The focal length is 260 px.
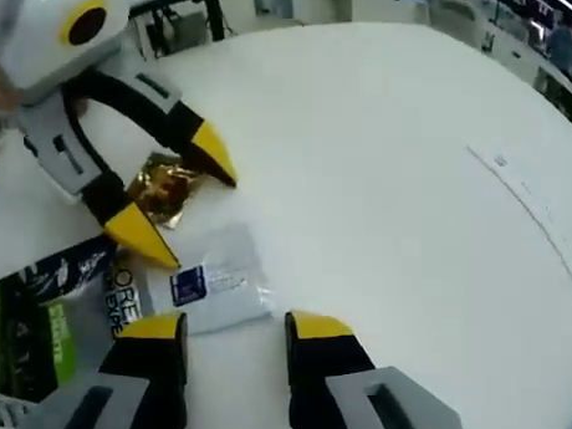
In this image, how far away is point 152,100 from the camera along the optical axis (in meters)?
0.138

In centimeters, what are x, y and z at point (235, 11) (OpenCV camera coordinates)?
(-28.1, -138.9, 139.9)

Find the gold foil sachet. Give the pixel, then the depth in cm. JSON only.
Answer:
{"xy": [157, 187], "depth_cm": 18.5}

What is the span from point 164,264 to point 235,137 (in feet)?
0.434

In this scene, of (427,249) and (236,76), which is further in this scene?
(236,76)

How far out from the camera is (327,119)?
0.240 meters

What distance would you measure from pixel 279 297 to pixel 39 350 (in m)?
0.162

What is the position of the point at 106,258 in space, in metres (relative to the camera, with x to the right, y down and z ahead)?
(-0.117, 0.031, 0.144)

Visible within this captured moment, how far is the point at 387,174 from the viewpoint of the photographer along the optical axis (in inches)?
7.72

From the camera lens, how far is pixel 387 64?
0.344 metres

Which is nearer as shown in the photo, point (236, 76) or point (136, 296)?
point (136, 296)

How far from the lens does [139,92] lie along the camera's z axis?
132 mm

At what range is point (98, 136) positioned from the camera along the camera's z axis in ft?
0.781

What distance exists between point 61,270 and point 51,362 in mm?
70

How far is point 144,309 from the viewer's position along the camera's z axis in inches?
5.01

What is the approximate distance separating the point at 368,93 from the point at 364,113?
4.9 cm

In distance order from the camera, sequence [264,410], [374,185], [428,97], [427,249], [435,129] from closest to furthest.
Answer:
1. [264,410]
2. [427,249]
3. [374,185]
4. [435,129]
5. [428,97]

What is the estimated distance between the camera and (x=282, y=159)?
0.205m

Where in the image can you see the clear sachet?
(210, 286)
